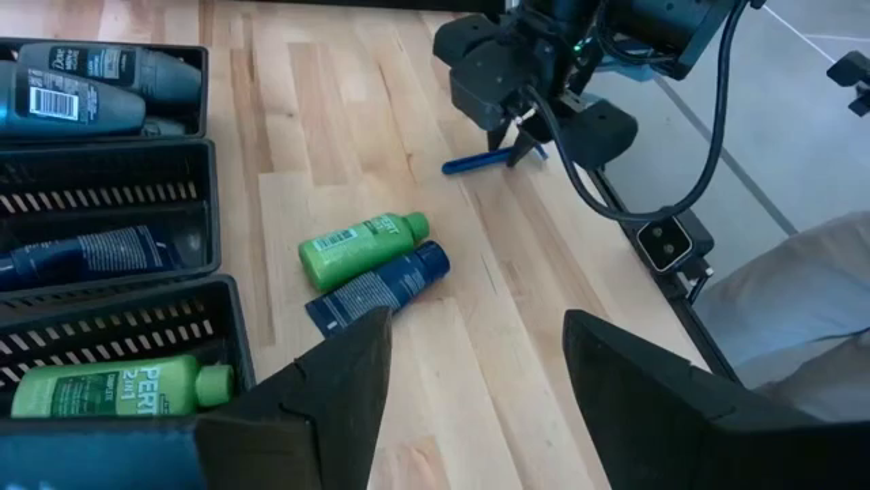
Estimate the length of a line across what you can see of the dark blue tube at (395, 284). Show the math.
True size ≈ 10.5 cm
Edges: (316, 324), (447, 259)
Size in the image = √((447 - 316)² + (324 - 259)²) = 146 px
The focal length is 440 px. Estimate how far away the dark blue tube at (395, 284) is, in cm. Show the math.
Depth = focal length · true size / size in the image = 440 · 10.5 / 146 = 31.6 cm
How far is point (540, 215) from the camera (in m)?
0.414
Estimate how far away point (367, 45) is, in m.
0.524
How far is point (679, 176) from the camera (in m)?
1.665
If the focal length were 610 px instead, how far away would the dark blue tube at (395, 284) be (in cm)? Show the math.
Depth = focal length · true size / size in the image = 610 · 10.5 / 146 = 43.9 cm
